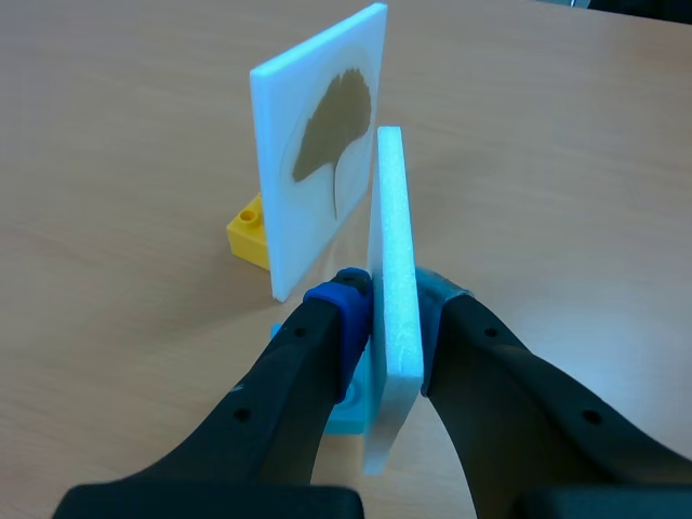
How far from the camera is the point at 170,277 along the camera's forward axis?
0.636ft

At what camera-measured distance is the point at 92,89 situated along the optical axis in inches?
11.03

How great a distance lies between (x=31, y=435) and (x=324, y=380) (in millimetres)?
126

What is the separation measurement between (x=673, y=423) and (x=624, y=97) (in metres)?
0.24

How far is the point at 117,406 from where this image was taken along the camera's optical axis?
159 mm

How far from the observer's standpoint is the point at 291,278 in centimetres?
18.2

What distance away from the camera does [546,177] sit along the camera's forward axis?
0.25 metres

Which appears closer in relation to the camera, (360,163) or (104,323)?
(104,323)

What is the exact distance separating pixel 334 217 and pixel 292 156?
0.211ft

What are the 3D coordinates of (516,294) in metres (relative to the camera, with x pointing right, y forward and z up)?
(0.077, 0.197, -0.012)

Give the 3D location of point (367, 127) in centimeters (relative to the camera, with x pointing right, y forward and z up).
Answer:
(0.8, 19.2, 6.4)

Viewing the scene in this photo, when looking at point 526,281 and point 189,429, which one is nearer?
point 189,429

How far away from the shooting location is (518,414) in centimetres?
7.5

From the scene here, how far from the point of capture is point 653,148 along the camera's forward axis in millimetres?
272

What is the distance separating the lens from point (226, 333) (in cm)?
18.0

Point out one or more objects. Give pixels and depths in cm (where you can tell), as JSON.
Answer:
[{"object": "standing white ginkgo-leaf card", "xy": [323, 150], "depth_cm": 16.2}, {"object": "thin white foam card", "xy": [391, 215]}]

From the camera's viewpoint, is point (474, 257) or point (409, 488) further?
point (474, 257)

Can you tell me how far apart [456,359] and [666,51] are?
16.05 inches
